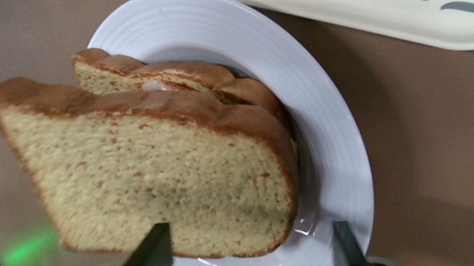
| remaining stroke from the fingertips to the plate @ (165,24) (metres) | 0.034 |
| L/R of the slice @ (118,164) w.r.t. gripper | left |
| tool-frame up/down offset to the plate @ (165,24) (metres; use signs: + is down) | -0.104 |
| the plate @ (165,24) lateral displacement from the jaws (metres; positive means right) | -0.049 |
